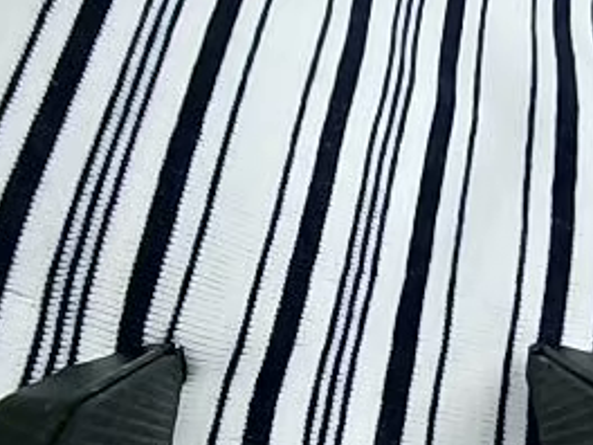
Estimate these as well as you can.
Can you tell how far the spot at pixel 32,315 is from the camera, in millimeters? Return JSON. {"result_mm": 100}
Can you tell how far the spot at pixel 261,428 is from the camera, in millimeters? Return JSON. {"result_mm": 99}
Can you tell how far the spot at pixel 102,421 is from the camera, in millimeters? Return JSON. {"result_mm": 75}
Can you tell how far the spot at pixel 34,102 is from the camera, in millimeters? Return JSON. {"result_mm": 112}
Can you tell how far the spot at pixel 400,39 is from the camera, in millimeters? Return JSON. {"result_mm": 132}
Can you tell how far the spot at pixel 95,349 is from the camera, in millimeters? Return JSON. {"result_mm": 100}
